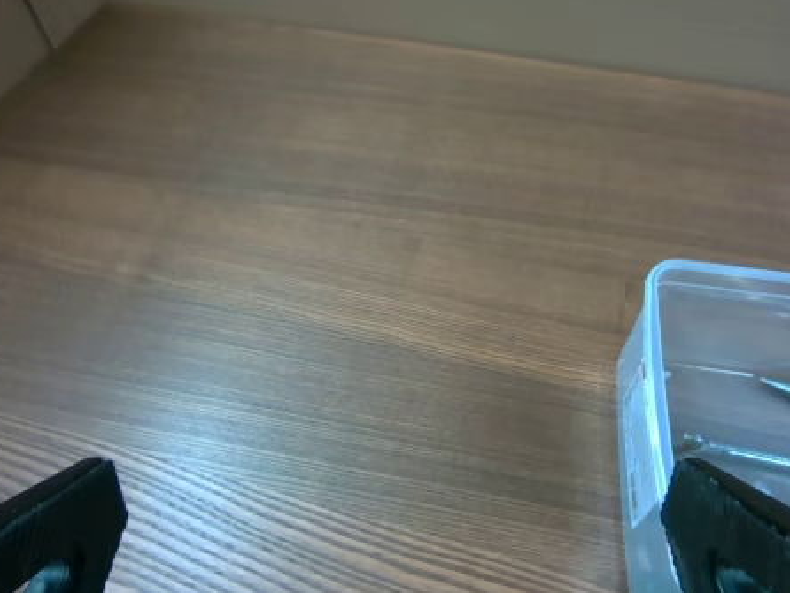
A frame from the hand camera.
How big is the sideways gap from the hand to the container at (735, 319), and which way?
right 21.1 cm
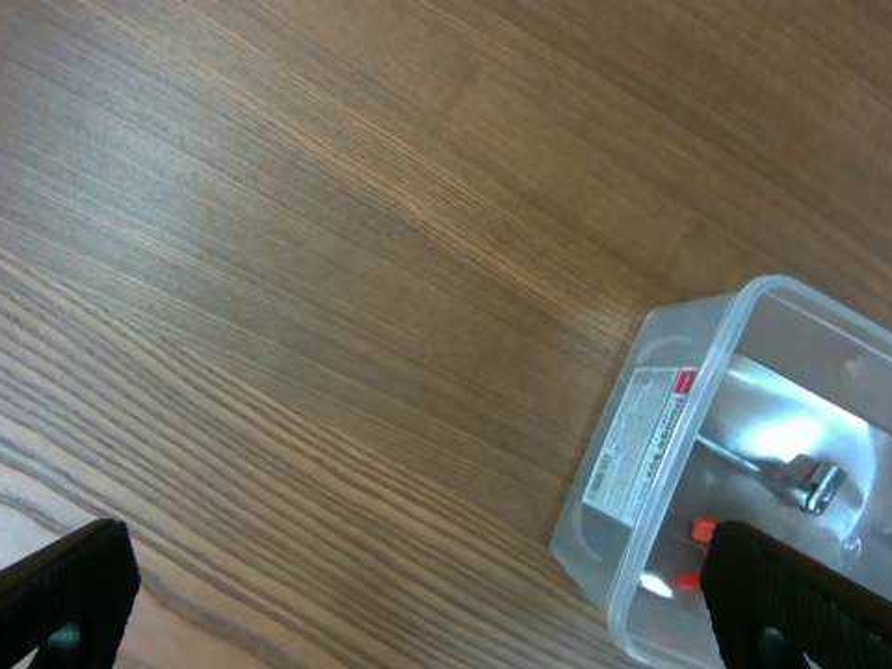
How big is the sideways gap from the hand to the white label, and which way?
right 11.1 cm
